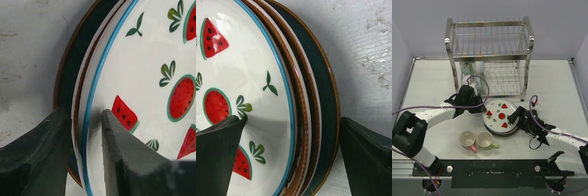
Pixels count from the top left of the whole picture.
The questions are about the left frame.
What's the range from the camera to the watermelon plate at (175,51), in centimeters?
It's 18.5 cm away.

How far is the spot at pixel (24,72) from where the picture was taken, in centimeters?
Roughly 18.9 cm from the viewpoint.

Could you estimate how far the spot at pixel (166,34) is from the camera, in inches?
Its depth is about 6.8 in.

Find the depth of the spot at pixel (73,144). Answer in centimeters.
The camera is 14.8 cm from the spot at pixel (73,144).

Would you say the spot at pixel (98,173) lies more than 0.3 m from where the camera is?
no

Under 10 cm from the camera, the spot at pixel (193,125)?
no

